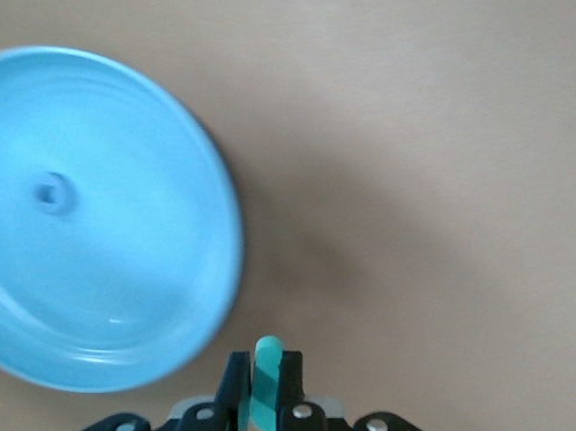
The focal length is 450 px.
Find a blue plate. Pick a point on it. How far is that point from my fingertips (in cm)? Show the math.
Where the fingertips would meet: at (264, 377), depth ≈ 16.4 cm
Blue plate: at (82, 232), depth ≈ 26.8 cm
Ahead = object depth - fingertip depth = 26.8 - 16.4 = 10.4 cm
Right of the fingertips ≈ -11.6 cm
Down from the fingertips ≈ -4.8 cm
Total distance = sqrt(ahead^2 + right^2 + down^2) = sqrt(10.4^2 + (-11.6)^2 + (-4.8)^2) = 16.3 cm
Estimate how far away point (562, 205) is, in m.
0.238
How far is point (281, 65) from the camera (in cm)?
24.0
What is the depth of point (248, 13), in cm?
23.6
